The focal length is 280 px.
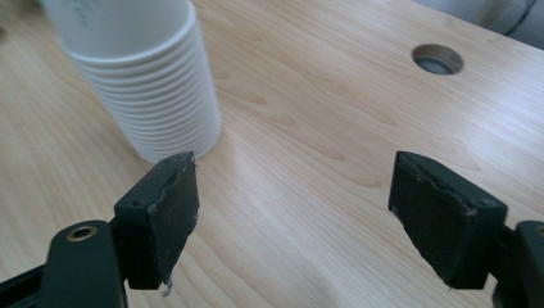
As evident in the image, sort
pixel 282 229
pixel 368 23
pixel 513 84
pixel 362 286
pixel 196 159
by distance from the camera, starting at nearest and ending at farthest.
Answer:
1. pixel 362 286
2. pixel 282 229
3. pixel 196 159
4. pixel 513 84
5. pixel 368 23

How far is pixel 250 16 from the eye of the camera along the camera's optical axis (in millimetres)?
326

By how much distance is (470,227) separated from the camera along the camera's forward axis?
65 mm

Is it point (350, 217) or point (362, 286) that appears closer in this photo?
point (362, 286)

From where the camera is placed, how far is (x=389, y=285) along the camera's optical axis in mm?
162

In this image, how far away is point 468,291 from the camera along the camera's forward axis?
15.9 centimetres

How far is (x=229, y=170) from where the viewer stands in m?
0.208

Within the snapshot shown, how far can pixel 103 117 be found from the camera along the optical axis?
24.2 centimetres

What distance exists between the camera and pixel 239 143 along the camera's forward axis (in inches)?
8.72

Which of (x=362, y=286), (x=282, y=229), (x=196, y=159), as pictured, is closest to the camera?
(x=362, y=286)

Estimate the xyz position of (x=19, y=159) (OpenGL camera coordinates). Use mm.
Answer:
(-198, -4, -218)

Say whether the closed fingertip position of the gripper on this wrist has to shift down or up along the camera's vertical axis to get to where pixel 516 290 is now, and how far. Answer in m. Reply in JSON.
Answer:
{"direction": "down", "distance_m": 0.021}

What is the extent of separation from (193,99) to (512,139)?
9.64 inches

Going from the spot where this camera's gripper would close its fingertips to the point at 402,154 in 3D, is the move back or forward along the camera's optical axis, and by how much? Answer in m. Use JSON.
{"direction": "back", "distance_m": 0.021}

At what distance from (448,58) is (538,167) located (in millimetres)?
135

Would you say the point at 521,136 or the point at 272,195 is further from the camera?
the point at 521,136

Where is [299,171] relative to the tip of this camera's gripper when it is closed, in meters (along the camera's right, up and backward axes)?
(0.012, -0.004, -0.094)

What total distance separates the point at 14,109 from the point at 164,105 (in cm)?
18.9

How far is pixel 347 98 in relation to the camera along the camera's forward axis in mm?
246

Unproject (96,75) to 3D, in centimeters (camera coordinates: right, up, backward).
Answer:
(-8.9, 4.1, -14.2)

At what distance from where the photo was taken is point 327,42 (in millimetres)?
292

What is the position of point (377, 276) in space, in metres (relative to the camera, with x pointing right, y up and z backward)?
(0.064, -0.072, -0.165)

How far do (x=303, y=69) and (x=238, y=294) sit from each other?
202 millimetres

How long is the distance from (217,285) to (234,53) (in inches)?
8.63

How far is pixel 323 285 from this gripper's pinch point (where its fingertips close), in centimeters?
8.8

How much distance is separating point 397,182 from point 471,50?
27.3cm

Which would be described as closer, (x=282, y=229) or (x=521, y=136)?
(x=282, y=229)
